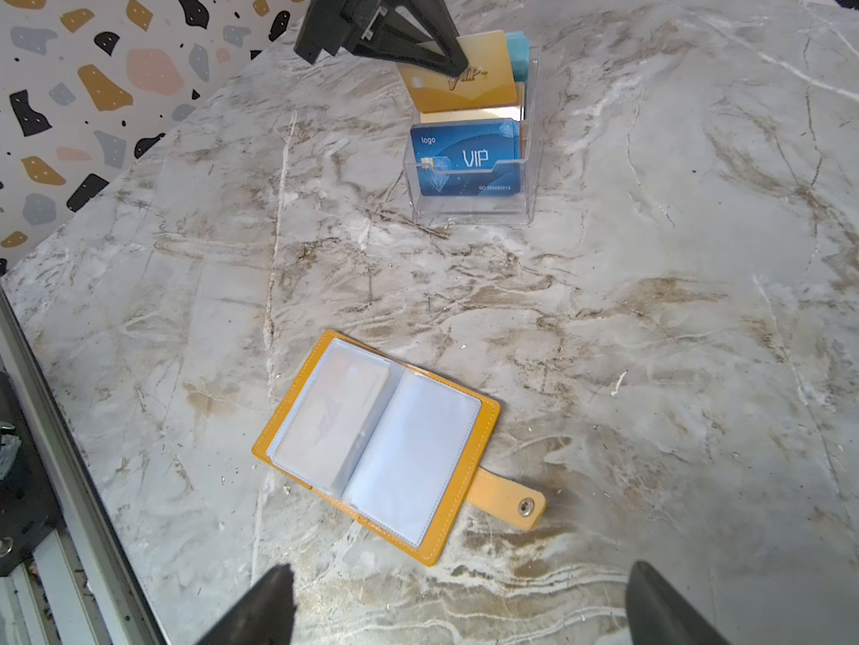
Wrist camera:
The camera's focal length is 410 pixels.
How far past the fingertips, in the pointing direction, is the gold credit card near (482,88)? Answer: 30.3 cm
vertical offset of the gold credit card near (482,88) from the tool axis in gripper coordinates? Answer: up: 11.3 cm
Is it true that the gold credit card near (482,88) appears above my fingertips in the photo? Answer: yes
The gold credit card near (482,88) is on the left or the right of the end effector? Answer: right
